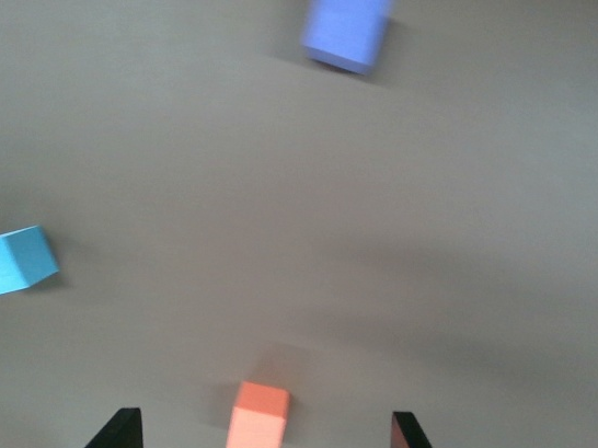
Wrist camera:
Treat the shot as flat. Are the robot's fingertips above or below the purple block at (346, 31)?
below

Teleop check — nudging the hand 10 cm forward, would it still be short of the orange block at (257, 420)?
yes

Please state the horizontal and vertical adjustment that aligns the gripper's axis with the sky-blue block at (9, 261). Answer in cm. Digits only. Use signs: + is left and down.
[+30.0, -2.9]

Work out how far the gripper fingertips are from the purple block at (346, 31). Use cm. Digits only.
34.2

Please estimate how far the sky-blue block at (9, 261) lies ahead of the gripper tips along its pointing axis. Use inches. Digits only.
11.8

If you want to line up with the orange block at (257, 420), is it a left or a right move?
left

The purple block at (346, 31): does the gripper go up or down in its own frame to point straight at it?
up

